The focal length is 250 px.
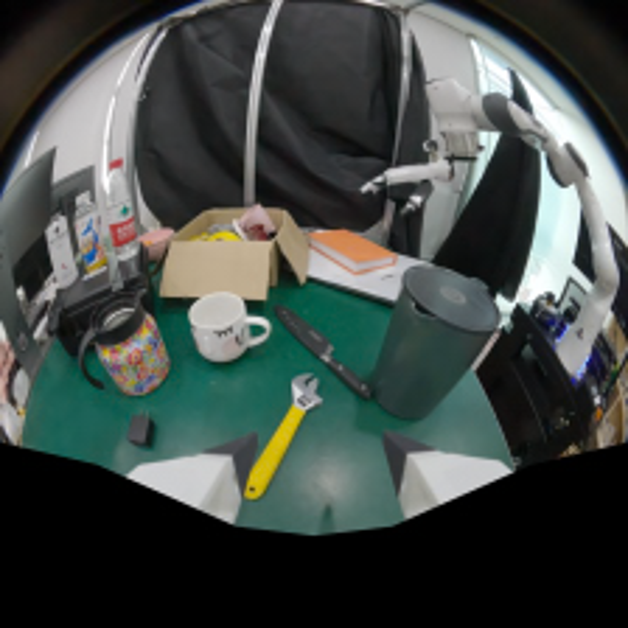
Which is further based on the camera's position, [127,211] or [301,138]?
[301,138]

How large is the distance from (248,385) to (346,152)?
0.82 metres

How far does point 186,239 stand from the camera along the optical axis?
0.56 metres

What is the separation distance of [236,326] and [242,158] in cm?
63.2

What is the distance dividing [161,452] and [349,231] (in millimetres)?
840

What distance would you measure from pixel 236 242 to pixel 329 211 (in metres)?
0.44

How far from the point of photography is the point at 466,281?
0.907ft

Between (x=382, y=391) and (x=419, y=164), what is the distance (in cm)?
66.0

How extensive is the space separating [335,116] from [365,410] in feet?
2.83

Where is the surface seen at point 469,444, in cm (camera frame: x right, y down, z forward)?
(23.5, 19.5, 27.5)

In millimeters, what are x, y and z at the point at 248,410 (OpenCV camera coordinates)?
(-92, 132, 315)

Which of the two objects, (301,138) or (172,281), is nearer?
(172,281)

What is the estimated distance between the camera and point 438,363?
0.769ft

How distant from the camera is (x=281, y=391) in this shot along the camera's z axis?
0.35m

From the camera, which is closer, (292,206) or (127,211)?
(127,211)

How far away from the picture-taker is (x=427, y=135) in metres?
0.54

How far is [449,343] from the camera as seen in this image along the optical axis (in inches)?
8.51

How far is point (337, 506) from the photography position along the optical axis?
0.22 metres

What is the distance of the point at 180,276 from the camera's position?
443 millimetres

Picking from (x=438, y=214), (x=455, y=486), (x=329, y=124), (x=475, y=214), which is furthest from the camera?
(x=438, y=214)

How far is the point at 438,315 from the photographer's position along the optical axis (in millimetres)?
211

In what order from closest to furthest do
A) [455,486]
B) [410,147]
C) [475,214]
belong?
[455,486] → [410,147] → [475,214]

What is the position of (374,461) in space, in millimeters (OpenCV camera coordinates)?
(77, 186, 267)
